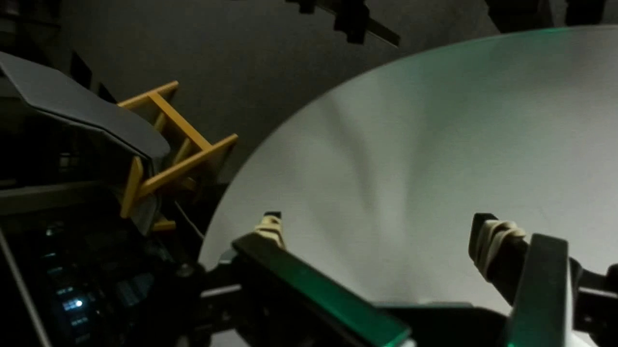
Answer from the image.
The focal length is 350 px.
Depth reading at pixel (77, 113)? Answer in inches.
57.0 inches.
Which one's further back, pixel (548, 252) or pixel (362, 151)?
Pixel (362, 151).
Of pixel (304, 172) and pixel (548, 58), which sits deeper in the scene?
Pixel (304, 172).
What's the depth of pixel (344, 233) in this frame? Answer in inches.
15.4 inches.
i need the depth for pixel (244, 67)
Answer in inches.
75.3 inches.
